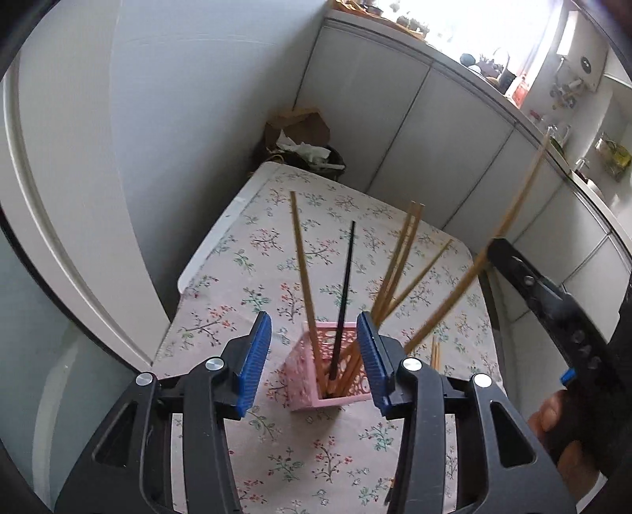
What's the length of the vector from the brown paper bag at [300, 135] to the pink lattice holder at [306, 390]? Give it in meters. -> 0.721 m
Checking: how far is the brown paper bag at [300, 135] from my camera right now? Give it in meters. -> 0.700 m
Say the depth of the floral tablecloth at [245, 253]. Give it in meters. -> 0.351 m
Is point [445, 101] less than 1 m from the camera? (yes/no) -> yes
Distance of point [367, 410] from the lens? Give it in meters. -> 0.265 m
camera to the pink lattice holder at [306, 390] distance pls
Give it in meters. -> 0.186 m
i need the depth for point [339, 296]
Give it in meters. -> 0.365 m
